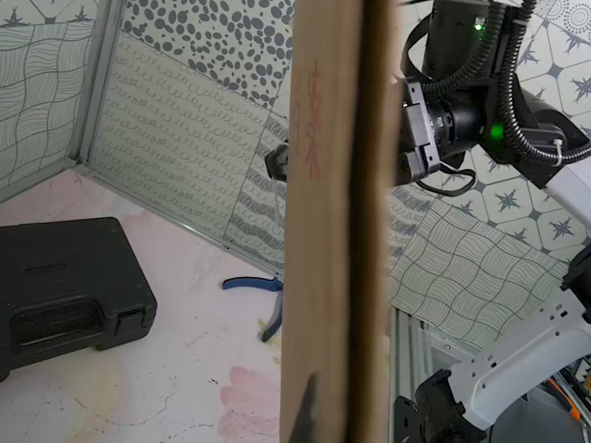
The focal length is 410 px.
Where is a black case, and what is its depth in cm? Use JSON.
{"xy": [23, 294], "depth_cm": 48.4}
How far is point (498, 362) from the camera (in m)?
0.511
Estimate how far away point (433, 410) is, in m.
0.537
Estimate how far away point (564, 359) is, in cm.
47.3
